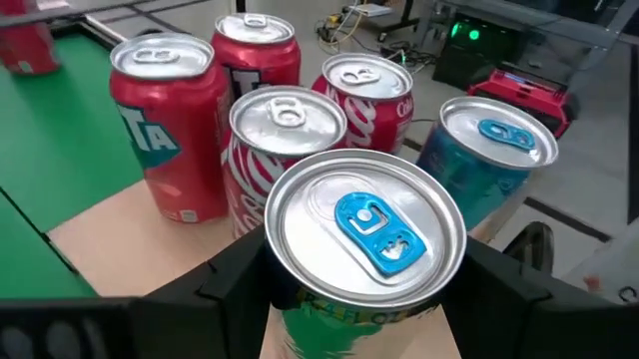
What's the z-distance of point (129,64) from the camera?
Approx. 171 mm.
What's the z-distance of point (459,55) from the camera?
Approx. 2262 mm.
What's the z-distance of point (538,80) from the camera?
Approx. 1766 mm.
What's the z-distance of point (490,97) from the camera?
Approx. 1732 mm.
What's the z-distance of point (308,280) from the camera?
Approx. 77 mm.
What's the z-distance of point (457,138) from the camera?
Approx. 135 mm.
